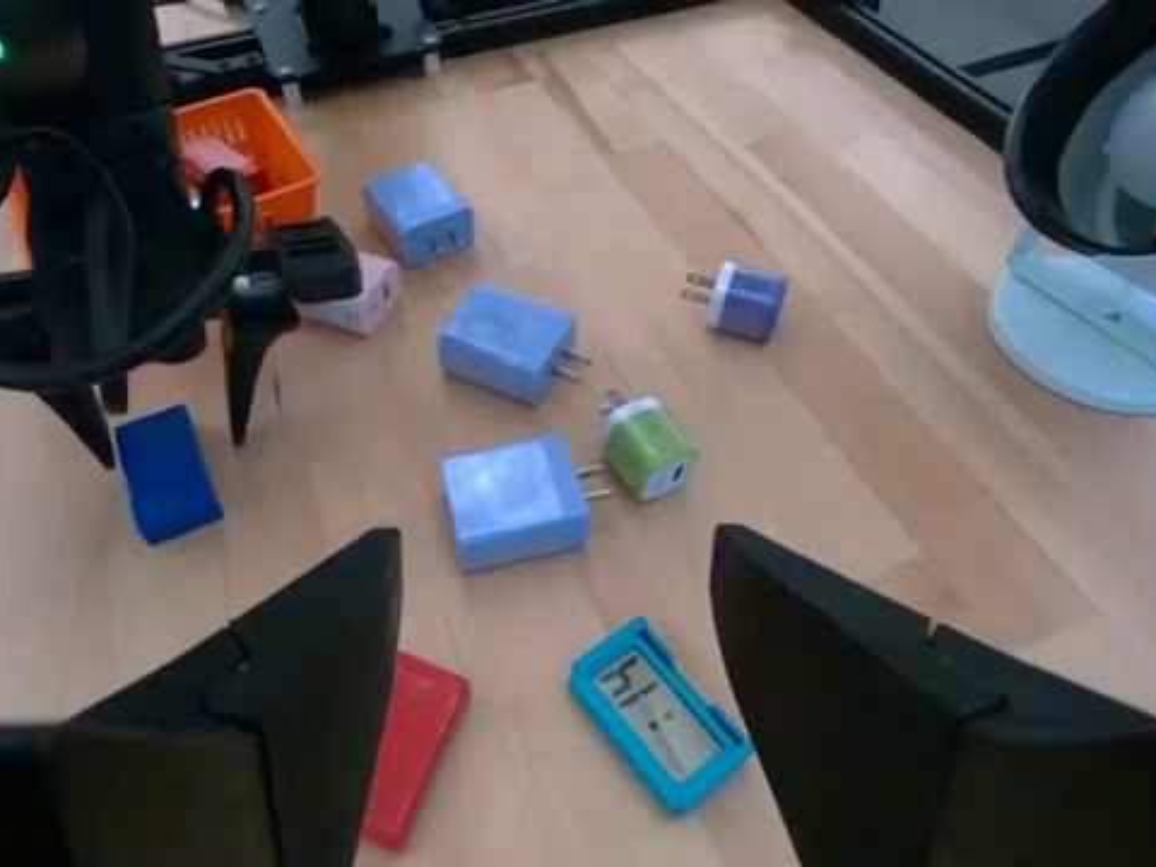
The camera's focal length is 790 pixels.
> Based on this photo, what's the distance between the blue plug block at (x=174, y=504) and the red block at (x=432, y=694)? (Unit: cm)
14.3 centimeters
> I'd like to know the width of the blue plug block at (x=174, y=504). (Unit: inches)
1.3 inches
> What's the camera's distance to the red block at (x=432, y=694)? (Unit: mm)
285 millimeters
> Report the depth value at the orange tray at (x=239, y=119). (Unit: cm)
47.7 centimeters
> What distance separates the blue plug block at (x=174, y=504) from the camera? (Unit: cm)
33.9 centimeters
